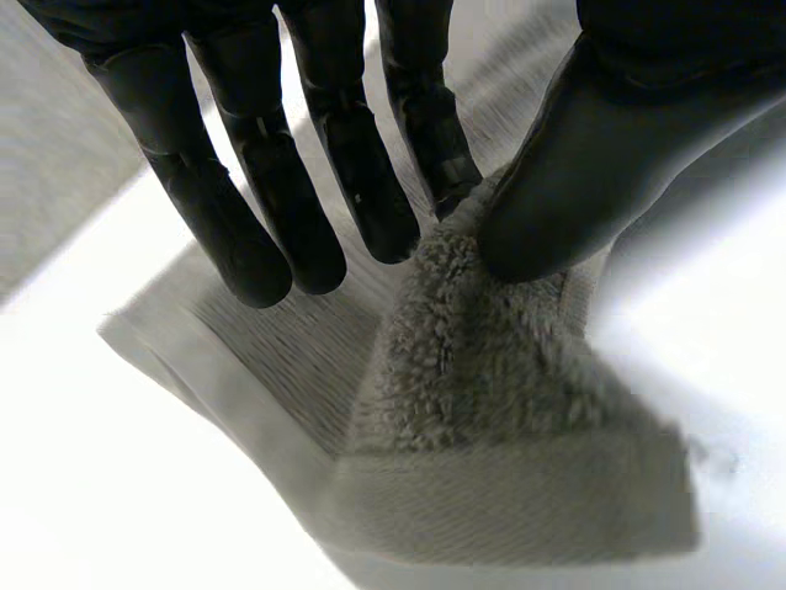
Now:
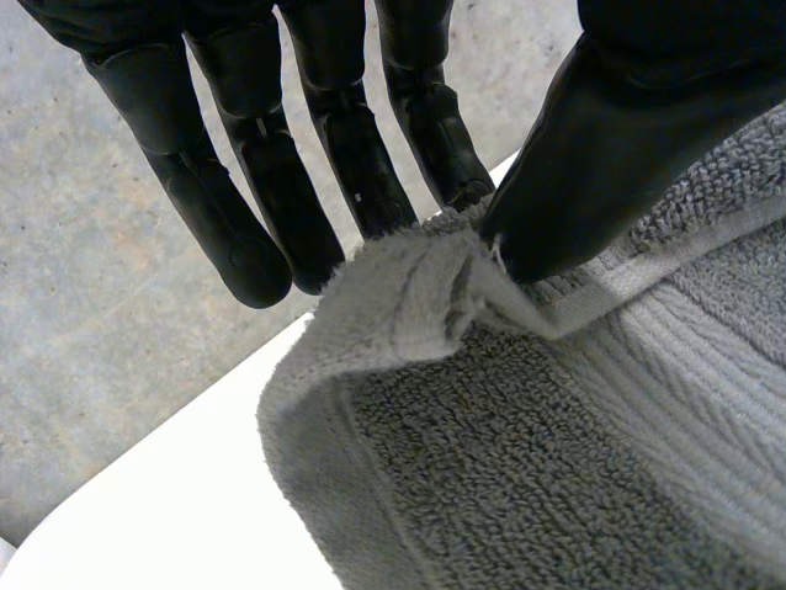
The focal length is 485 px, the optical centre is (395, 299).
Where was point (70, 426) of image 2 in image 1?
out of view
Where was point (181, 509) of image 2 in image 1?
out of view
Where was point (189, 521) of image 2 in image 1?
out of view
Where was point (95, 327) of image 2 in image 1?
out of view
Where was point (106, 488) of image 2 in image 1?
out of view
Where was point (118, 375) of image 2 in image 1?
out of view
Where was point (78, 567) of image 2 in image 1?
out of view
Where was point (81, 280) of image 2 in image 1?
out of view
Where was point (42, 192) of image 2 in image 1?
out of view
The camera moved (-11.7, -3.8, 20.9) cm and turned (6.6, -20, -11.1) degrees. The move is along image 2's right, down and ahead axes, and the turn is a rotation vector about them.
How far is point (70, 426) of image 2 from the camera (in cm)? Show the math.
Same point in image 1: out of view, so can't triangulate
Depth ≈ 46.1 cm
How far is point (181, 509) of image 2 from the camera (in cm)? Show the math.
Same point in image 1: out of view, so can't triangulate
Depth ≈ 32.2 cm
